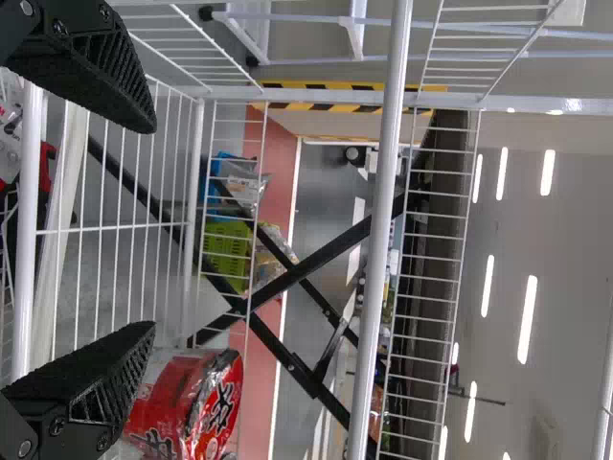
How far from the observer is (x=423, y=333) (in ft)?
1.609

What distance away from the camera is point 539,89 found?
1.316 m

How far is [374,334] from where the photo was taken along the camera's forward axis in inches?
9.43

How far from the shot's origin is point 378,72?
145.5 cm

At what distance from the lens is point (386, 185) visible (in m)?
0.232

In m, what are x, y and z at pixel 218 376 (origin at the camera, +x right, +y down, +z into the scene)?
(-0.098, 0.170, 0.424)

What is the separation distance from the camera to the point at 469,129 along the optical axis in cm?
46.7

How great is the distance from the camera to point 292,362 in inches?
27.50

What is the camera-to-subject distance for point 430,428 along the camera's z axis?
0.488 metres

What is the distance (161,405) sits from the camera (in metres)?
0.382

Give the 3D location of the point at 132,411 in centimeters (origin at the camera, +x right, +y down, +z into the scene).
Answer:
(-18.3, 19.6, 39.4)
